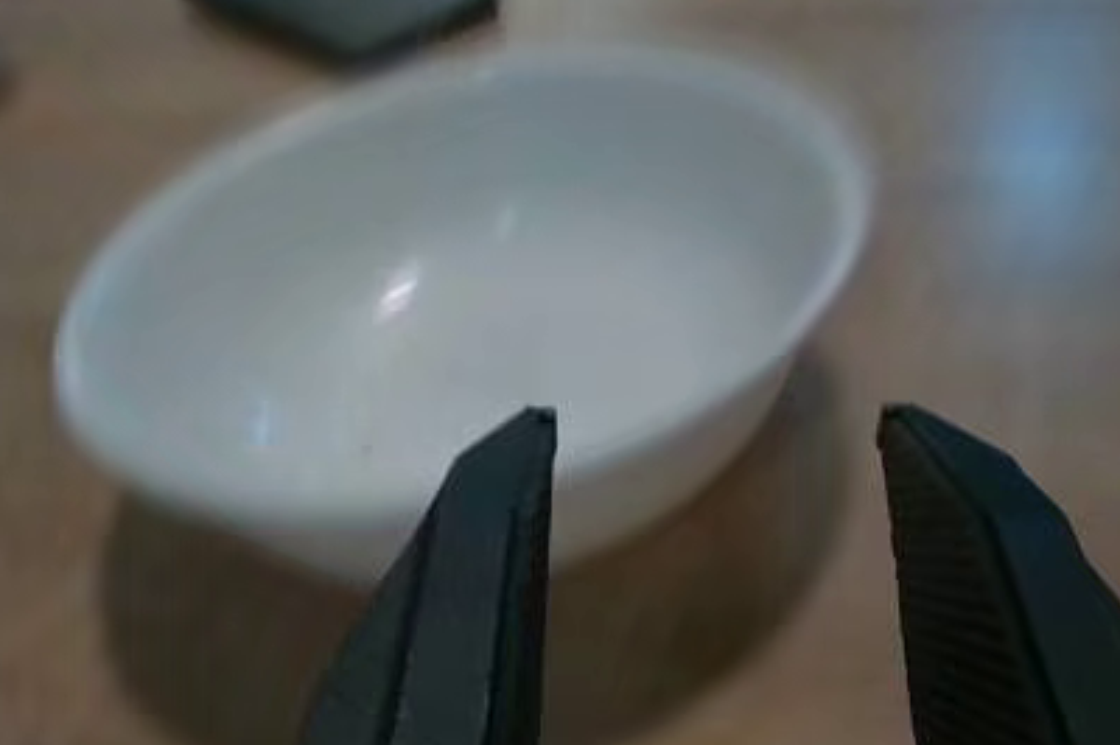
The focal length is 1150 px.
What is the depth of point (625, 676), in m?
0.192
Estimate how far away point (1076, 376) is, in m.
0.226
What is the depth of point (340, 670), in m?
0.074
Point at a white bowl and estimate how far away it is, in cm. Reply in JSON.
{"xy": [463, 247], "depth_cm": 27.6}
